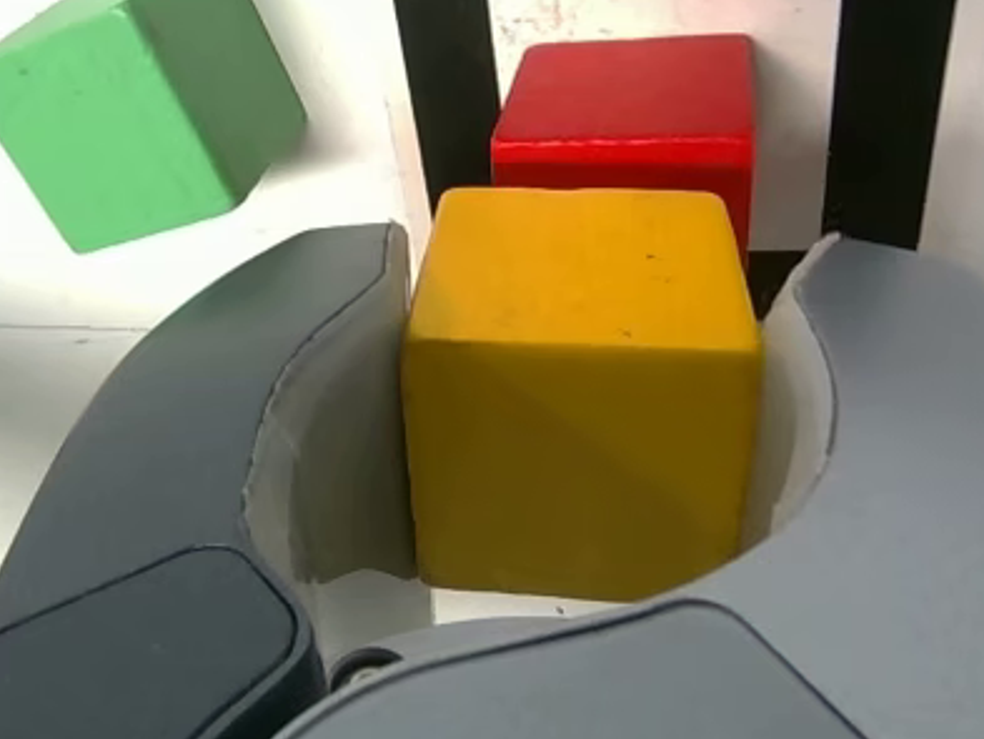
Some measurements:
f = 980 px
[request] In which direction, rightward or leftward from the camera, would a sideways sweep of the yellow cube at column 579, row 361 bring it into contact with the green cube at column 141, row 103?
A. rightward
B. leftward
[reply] B. leftward
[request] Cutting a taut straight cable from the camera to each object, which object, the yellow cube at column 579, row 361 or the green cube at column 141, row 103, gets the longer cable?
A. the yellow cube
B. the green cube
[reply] B. the green cube
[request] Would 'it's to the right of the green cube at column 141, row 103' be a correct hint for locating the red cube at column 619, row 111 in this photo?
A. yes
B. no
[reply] A. yes
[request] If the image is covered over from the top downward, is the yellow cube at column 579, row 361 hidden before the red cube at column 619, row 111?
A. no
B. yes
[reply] A. no
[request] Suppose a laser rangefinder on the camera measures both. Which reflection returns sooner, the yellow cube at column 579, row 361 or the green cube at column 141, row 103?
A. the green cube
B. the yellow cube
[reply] B. the yellow cube
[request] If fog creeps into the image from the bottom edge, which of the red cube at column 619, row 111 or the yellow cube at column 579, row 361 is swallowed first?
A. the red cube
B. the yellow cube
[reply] B. the yellow cube
